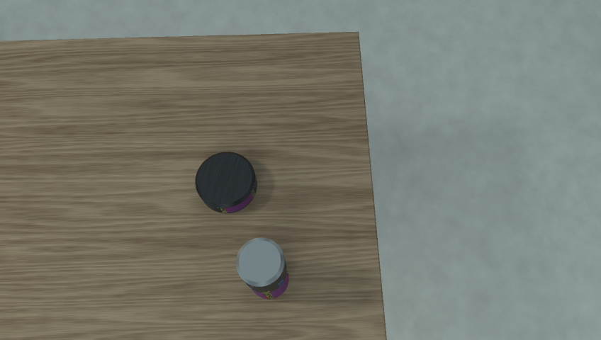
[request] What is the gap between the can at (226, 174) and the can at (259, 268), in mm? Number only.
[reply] 80
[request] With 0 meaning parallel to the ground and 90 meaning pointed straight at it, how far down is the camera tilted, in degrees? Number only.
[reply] 68
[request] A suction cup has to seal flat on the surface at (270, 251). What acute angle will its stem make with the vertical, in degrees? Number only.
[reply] 0
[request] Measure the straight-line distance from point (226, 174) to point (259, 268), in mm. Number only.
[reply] 188
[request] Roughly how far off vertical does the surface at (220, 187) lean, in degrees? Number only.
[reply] 90
